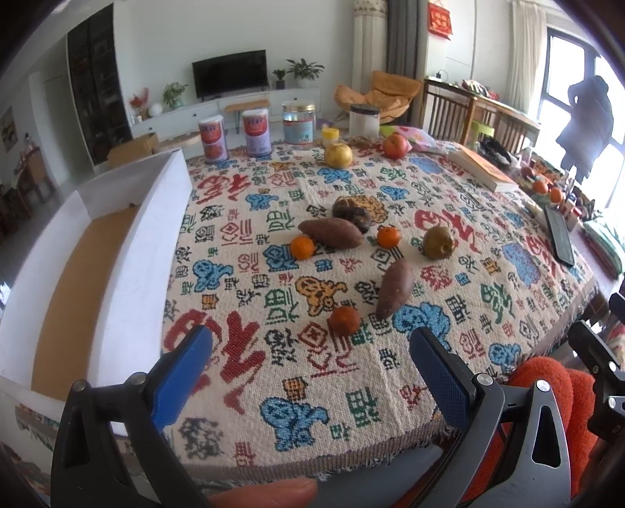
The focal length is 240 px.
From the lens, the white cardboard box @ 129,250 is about 19.8 cm away.
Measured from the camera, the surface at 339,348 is 23.7 cm away.
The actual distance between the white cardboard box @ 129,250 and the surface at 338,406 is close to 25.8 cm.
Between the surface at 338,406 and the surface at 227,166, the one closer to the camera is the surface at 338,406.
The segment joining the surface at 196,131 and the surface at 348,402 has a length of 300.7 cm.
